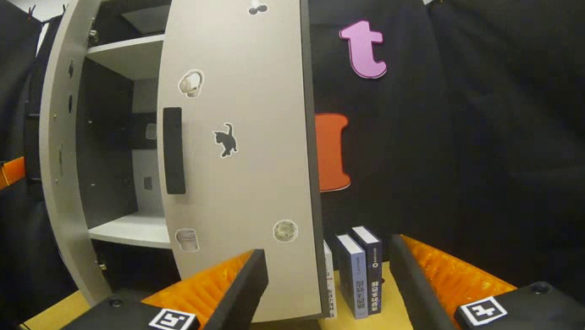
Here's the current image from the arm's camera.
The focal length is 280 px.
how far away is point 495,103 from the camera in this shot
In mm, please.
800mm
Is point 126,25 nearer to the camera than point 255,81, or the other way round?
point 255,81
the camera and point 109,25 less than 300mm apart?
no
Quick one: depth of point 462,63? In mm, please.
912mm
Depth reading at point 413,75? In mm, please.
1008mm
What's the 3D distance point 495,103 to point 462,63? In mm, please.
265mm
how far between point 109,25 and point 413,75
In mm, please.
1138mm
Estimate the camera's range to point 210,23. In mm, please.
437mm
